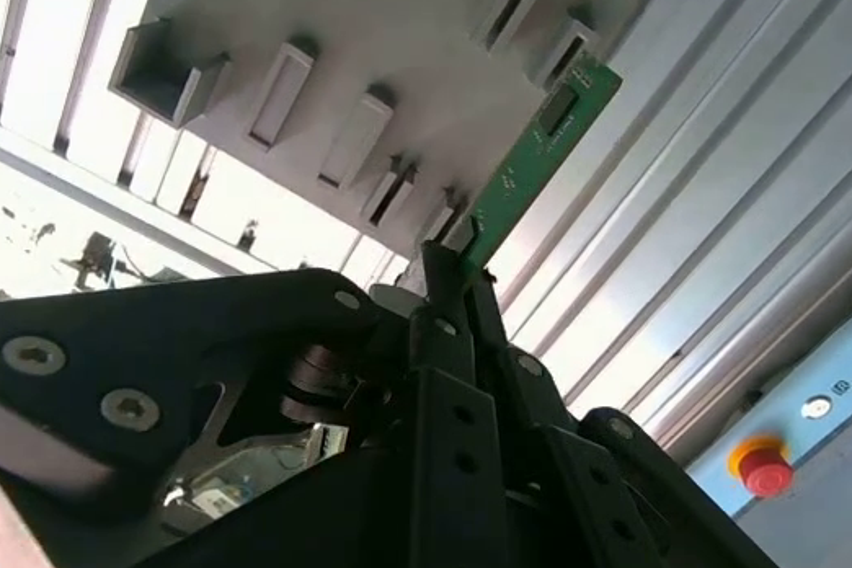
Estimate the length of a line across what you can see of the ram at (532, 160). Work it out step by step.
Actual span ≈ 5.4 cm
Opposite edges: (464, 252), (604, 65)
Span in the image = √((604 - 464)² + (252 - 65)²) = 234 px
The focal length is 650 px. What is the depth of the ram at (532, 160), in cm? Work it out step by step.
Distance = focal length × actual span / span in the image = 650 × 5.4 / 234 = 15.0 cm
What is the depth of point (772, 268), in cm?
38.7
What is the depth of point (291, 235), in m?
0.396
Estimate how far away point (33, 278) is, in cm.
136.2
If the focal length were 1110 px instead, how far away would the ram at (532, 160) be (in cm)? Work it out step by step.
Distance = focal length × actual span / span in the image = 1110 × 5.4 / 234 = 25.6 cm
